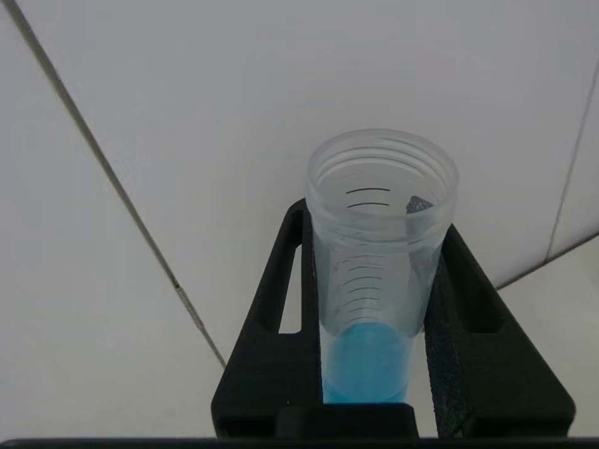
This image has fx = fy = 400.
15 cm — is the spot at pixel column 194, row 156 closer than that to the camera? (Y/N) N.
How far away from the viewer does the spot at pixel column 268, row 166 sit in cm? 26.6 cm.
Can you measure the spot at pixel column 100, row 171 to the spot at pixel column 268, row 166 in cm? 9.7 cm.
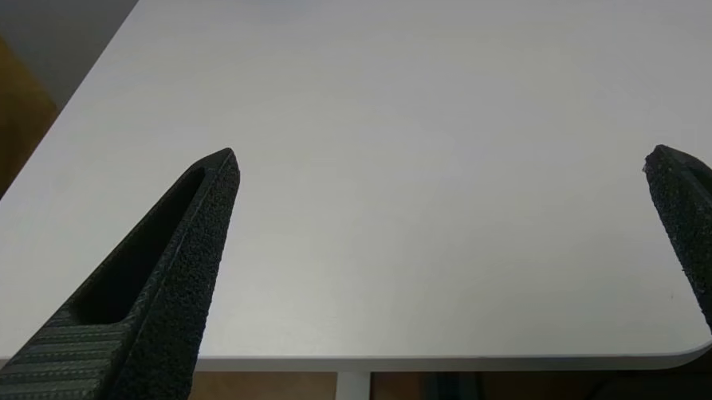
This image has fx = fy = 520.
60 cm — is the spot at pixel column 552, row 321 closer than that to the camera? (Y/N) Y.
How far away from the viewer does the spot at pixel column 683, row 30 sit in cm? 36.0 cm.
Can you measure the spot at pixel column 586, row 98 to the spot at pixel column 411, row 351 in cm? 20.9 cm.
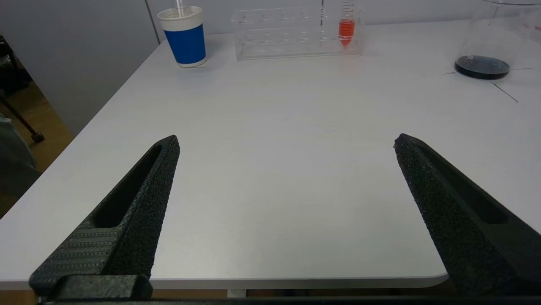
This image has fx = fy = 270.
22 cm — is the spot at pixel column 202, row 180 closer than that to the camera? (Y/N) N.
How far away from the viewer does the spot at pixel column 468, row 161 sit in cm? 28.2 cm.
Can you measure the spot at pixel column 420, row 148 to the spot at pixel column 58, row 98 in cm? 109.1 cm.
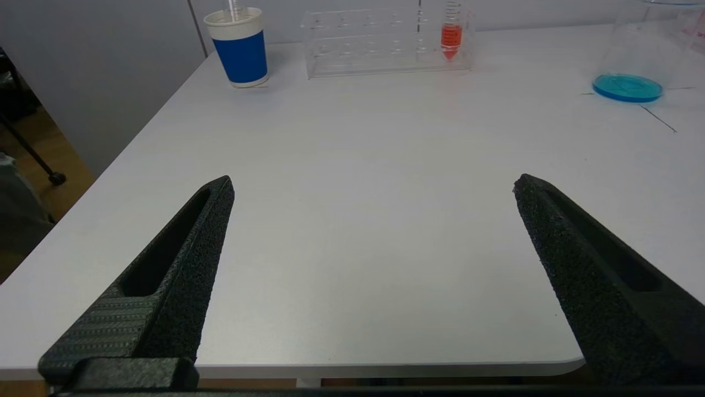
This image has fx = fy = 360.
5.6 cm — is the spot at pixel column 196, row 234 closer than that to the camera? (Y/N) N.
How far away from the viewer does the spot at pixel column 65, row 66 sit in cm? 76.8 cm.
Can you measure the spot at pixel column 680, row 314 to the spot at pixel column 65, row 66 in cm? 102.3 cm.
